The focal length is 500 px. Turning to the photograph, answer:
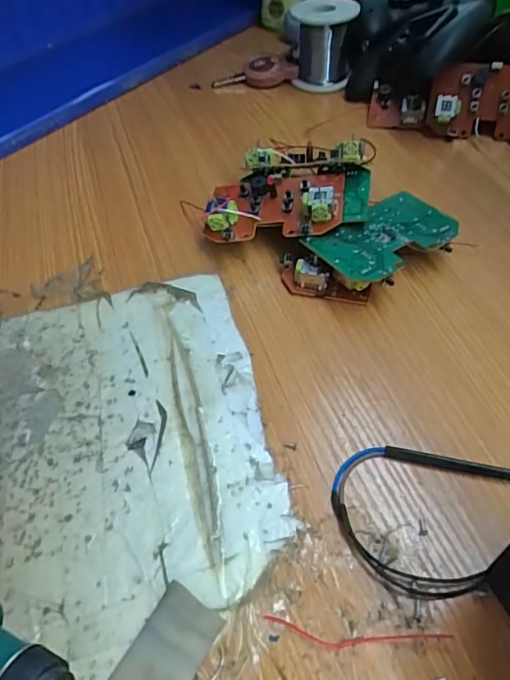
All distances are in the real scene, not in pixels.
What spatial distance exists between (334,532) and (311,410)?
0.209 feet

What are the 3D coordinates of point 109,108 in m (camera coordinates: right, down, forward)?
(-0.141, -0.225, 0.488)

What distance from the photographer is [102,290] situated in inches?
12.55

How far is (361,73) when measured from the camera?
0.478m

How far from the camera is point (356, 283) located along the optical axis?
29.0 cm

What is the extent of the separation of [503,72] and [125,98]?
340 mm

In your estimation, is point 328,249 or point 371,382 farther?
point 328,249

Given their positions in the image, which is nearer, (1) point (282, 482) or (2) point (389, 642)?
(2) point (389, 642)

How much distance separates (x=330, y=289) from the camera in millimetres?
308

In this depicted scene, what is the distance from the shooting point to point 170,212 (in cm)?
37.4

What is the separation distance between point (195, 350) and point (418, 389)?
12.3cm

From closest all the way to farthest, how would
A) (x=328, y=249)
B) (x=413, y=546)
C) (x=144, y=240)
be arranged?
1. (x=413, y=546)
2. (x=328, y=249)
3. (x=144, y=240)

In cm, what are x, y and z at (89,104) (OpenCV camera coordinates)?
(-15.6, -22.2, 47.3)

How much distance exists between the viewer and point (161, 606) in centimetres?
19.7

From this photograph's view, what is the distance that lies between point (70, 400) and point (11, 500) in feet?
0.186

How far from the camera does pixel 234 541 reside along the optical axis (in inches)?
8.48

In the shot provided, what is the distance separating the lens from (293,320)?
300 millimetres

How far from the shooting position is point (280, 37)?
56.9 cm

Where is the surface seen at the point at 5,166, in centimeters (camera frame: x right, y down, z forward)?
(-21.5, -14.9, 43.1)

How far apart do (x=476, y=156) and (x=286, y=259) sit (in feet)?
0.709

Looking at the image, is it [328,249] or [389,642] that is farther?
[328,249]

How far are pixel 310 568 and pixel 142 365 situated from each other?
0.450 feet

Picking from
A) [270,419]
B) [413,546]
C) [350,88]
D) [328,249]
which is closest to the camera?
[413,546]
